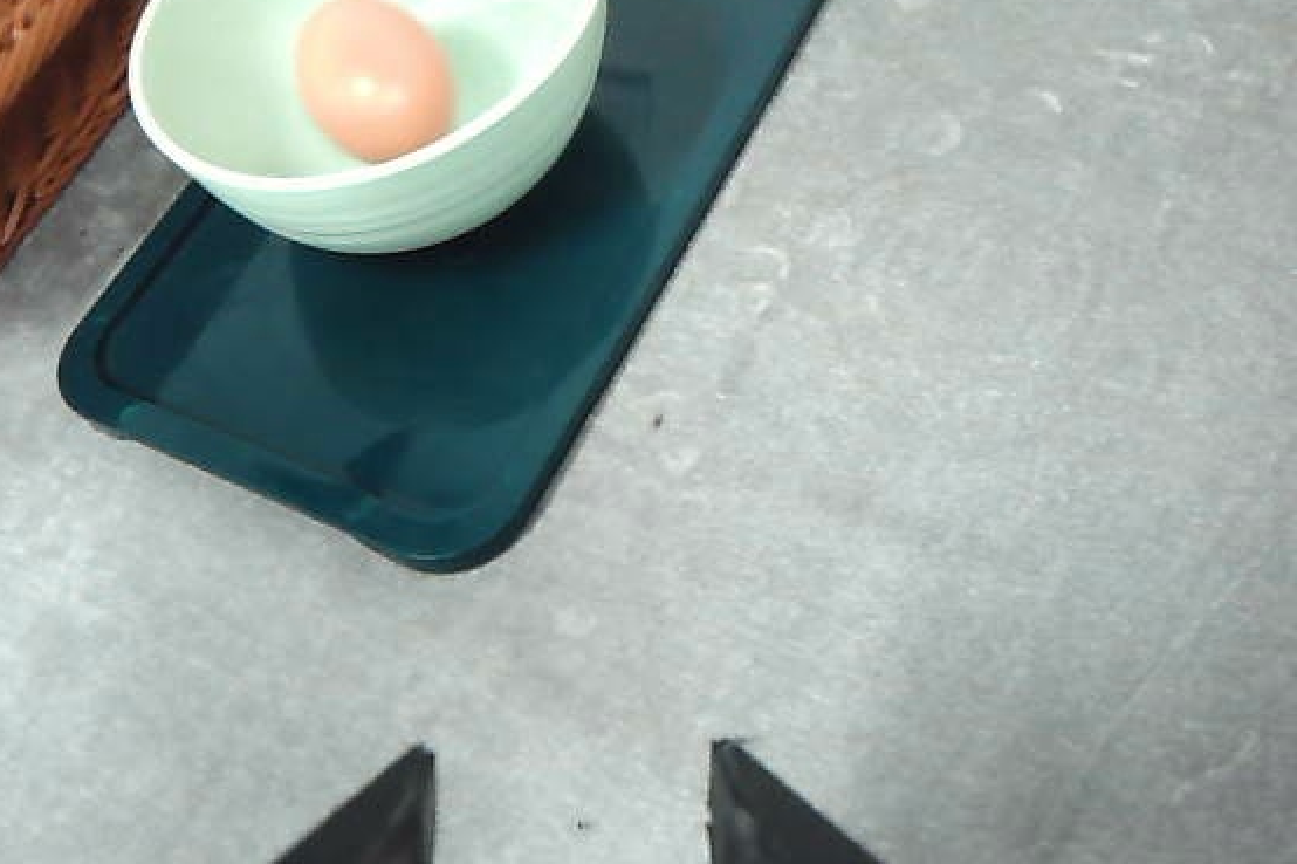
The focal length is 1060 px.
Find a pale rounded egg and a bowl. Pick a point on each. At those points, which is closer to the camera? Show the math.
Pale rounded egg: at (373, 69), depth ~ 29.0 cm
Bowl: at (518, 29), depth ~ 32.2 cm
Depths: 29.0 < 32.2
Answer: pale rounded egg
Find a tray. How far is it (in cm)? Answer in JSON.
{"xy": [403, 396], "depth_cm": 29.6}
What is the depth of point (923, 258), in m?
0.28
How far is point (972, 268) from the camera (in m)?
0.28
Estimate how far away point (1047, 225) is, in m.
0.28
